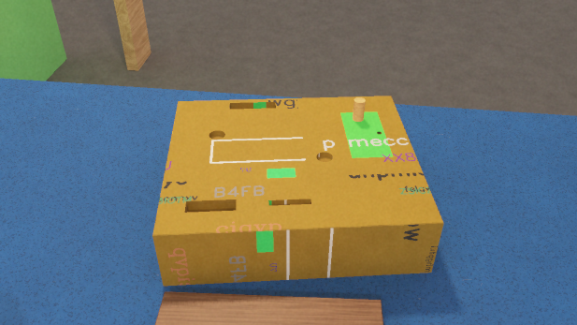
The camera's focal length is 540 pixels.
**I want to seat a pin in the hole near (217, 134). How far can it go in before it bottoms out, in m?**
0.004 meters

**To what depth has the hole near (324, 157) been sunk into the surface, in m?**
0.004 meters

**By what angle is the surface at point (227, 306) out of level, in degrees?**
0°

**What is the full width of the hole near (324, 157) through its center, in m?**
0.012 meters

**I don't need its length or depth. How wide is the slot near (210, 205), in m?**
0.011 meters

